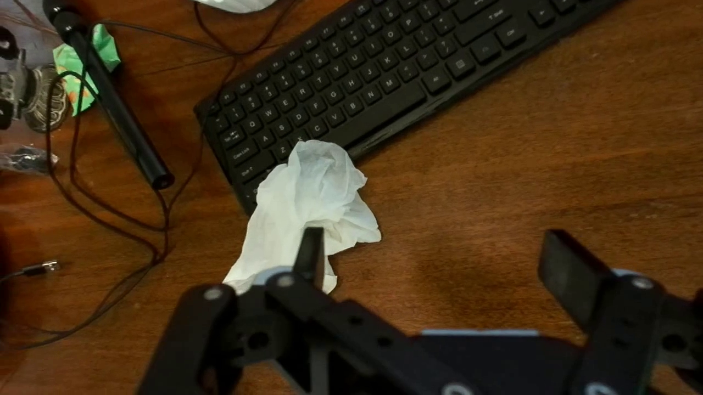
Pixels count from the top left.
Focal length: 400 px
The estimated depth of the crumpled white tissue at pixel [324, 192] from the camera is 33.6 centimetres.
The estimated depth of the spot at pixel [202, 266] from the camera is 39.5 centimetres.
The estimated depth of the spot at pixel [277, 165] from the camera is 37.3 centimetres.
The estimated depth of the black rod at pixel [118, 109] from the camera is 39.7 centimetres.
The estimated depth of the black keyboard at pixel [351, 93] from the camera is 36.8 centimetres.
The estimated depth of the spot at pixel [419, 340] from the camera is 9.4 centimetres.
